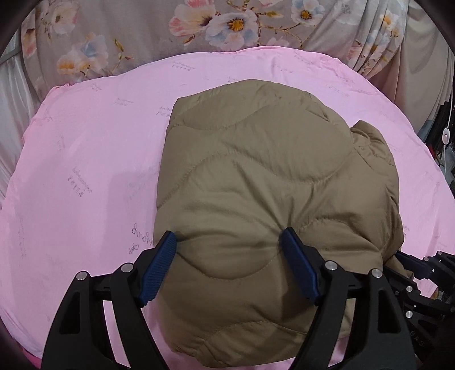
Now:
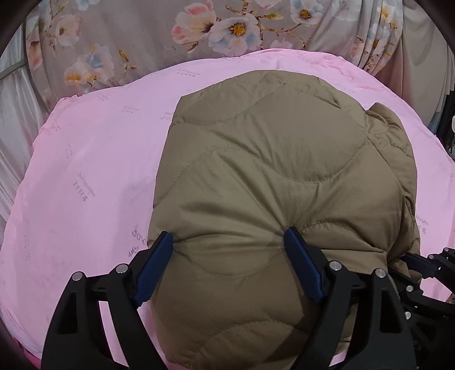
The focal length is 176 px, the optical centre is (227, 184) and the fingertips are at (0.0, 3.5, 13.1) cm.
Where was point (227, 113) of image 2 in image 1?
[228, 120]
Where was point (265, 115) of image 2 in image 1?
[263, 124]
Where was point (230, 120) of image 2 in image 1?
[230, 127]
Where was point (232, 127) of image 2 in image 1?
[233, 133]
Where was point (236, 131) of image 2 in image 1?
[236, 137]
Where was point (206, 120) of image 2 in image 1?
[206, 125]
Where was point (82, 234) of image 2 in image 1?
[79, 231]
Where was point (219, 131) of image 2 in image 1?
[220, 136]
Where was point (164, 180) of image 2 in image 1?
[167, 181]
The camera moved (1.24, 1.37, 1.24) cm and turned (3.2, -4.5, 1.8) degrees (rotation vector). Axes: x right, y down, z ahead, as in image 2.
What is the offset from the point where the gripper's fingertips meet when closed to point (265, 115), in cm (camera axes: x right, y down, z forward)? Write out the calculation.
Same point in image 1: (263, 124)
Lens distortion: too large to triangulate
Depth by eye ≈ 13.8 cm
Right of the camera ≈ 3.3 cm
Down from the camera ≈ -5.9 cm
Offset = (right, down, depth) − fingertips = (3.3, -5.9, 13.8) − (0.0, 3.5, 13.1) = (3.3, -9.4, 0.7) cm
Would the fingertips close on that exact spot? no
